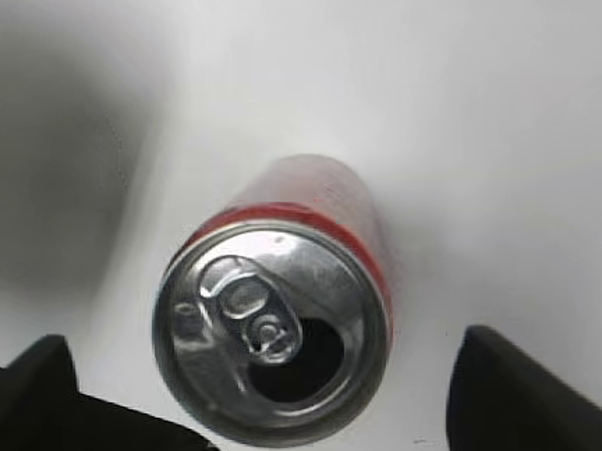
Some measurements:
Prompt: Give the pixel coordinates of the cola.
Response: (276, 326)

